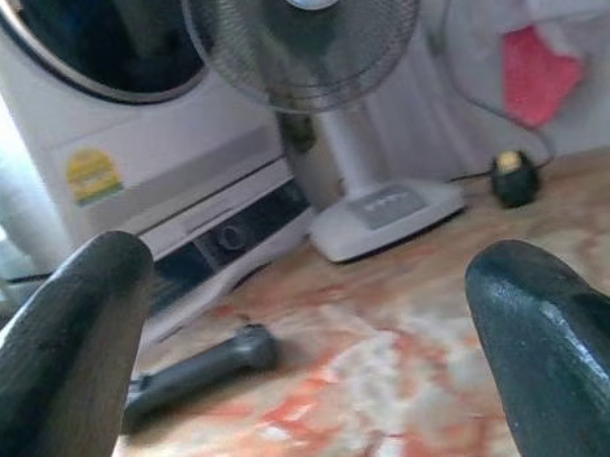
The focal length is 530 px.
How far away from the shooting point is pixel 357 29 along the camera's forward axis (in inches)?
31.51

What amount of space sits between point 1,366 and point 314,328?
590 mm

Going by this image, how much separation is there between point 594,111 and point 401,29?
0.390 metres

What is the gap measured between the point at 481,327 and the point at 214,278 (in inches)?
37.10

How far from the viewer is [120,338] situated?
83mm

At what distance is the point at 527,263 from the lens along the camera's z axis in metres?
0.091

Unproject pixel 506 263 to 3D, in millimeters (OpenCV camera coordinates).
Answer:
(34, 6, 93)

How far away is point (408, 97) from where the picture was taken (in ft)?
3.429

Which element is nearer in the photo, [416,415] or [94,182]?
[416,415]

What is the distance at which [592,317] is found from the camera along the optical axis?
7.3 centimetres

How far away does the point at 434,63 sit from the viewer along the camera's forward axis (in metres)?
0.991

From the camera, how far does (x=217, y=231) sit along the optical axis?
105.5cm

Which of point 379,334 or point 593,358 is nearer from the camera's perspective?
point 593,358

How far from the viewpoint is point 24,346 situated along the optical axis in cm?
6.4

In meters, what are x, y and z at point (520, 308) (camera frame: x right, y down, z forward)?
(0.033, 0.012, 0.081)

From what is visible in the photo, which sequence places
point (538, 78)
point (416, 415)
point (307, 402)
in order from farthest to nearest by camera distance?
point (538, 78) → point (307, 402) → point (416, 415)

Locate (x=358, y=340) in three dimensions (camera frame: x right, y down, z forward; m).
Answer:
(0.057, 0.119, 0.571)

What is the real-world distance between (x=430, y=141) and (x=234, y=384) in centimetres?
66.9

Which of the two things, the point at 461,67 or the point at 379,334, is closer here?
the point at 379,334

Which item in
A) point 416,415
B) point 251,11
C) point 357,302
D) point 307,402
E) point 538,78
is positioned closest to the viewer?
point 416,415

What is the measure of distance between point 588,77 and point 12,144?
0.956 m

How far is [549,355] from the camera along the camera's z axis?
7.5 centimetres

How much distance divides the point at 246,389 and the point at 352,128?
1.671 feet
